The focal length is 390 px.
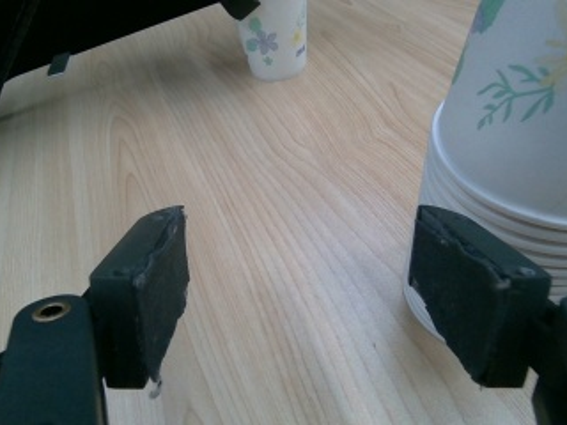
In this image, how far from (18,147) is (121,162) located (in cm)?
12.3

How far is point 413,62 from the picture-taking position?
0.34 m

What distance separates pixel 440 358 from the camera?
181 millimetres

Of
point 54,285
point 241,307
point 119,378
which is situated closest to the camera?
point 119,378

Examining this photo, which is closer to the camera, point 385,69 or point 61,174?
point 61,174

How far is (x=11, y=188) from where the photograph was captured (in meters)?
0.31

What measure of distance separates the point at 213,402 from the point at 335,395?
0.190ft

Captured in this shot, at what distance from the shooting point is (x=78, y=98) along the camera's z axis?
39.0 cm

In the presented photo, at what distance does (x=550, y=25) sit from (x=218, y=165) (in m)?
0.23

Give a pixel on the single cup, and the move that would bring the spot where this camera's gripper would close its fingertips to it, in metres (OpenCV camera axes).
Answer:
(275, 34), offset (-0.011, -0.153, 0.202)

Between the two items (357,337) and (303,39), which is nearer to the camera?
(357,337)

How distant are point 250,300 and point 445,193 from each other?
0.416 feet

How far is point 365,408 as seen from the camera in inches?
6.77

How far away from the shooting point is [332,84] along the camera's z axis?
0.34 metres

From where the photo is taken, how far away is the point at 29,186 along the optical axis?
1.014 ft

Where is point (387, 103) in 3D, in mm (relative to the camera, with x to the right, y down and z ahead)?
(81, -86, 306)

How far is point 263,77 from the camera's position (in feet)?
1.15

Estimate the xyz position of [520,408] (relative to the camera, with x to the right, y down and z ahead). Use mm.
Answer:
(99, 82, 164)
